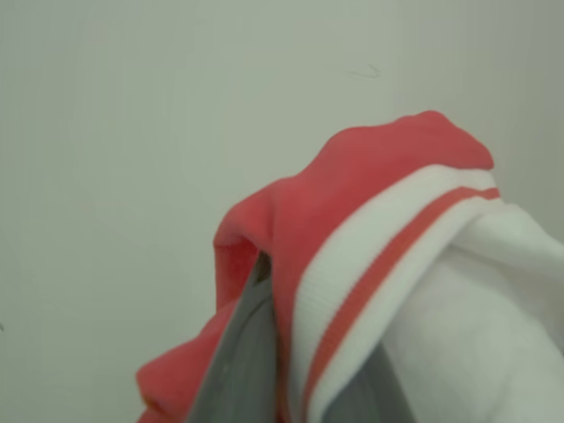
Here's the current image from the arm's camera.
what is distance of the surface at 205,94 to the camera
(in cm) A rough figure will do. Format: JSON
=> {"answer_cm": 43}
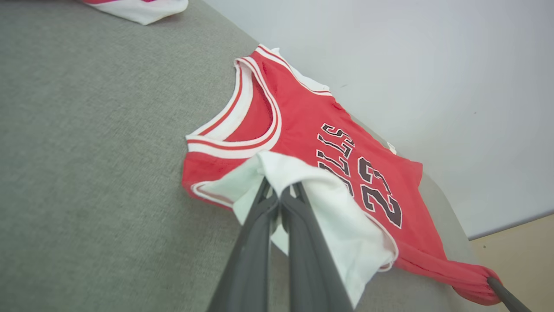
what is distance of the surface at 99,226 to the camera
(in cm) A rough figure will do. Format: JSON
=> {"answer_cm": 12}
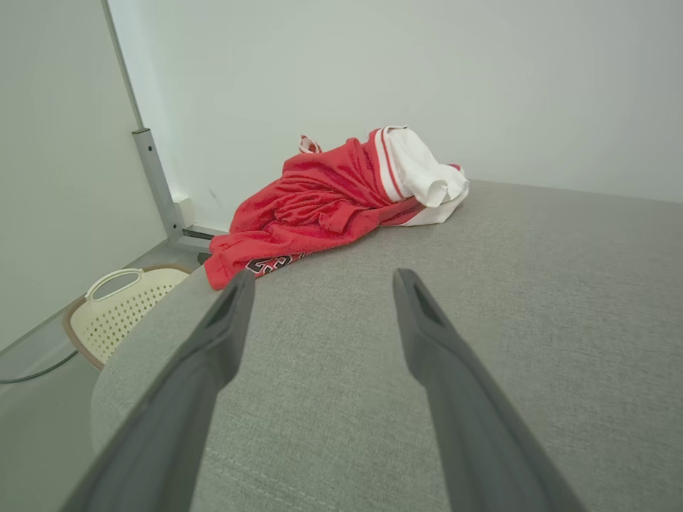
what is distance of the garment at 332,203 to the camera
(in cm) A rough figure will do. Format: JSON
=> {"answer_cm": 36}
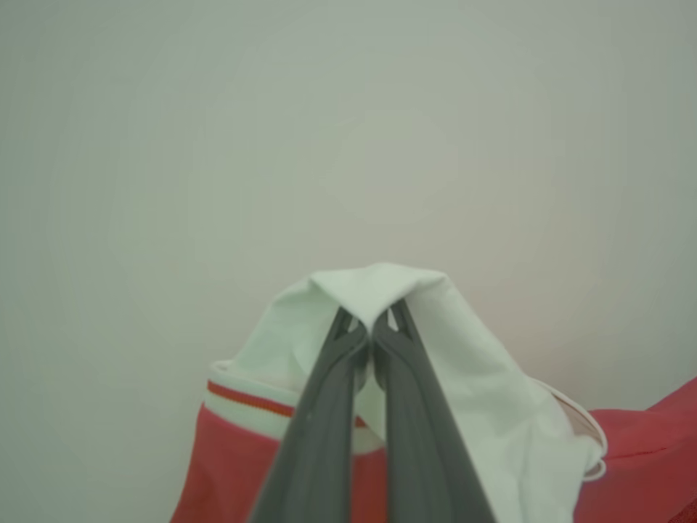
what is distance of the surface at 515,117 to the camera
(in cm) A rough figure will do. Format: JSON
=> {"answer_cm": 34}
